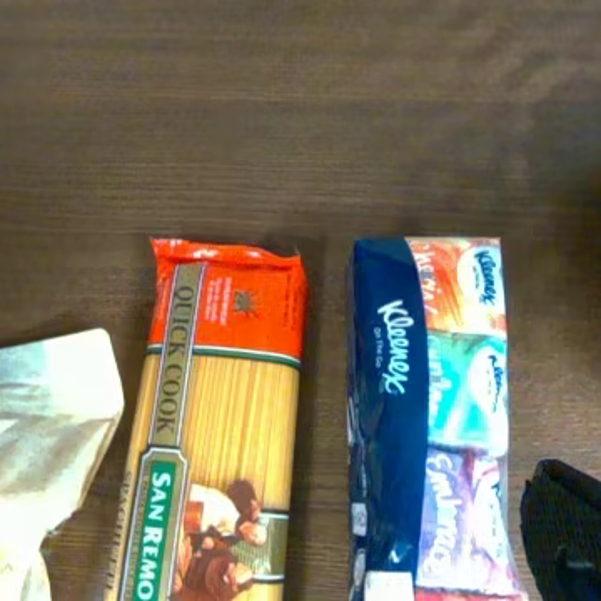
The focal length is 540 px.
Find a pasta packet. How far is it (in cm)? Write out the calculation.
Pixel: (209, 461)
Edge pixels: (135, 419), (294, 433)
Span in the image = √((294 - 135)² + (433 - 419)²) = 160 px
Real span ≈ 8.2 cm
Distance from the camera = focal length · real span / span in the image = 540 · 8.2 / 160 = 27.7 cm
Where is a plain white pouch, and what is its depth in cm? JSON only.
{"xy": [9, 411], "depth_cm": 28.9}
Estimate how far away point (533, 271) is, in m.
0.324
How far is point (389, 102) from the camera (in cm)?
37.7
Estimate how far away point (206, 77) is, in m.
0.397
